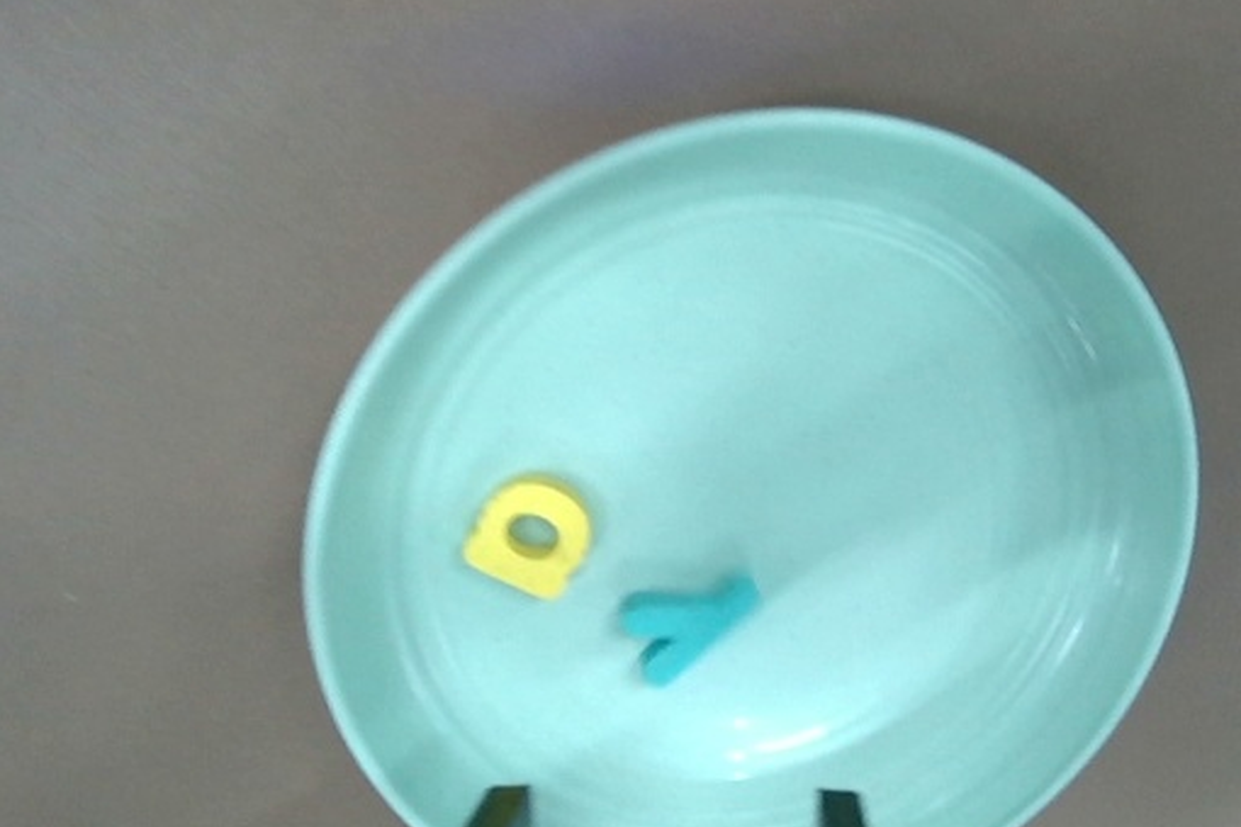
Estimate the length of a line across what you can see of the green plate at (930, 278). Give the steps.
Actual size: about 19.3 cm
Edges: (319, 675), (1180, 371)
Apparent size = sqrt((1180 - 319)^2 + (675 - 371)^2) = 913 px
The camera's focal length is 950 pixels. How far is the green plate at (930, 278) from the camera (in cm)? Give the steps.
Depth = focal length * actual size / apparent size = 950 * 19.3 / 913 = 20.1 cm
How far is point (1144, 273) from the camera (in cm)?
22.1
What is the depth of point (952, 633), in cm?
24.5
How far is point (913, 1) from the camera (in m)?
0.189
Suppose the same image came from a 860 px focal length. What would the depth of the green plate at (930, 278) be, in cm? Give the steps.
Depth = focal length * actual size / apparent size = 860 * 19.3 / 913 = 18.2 cm
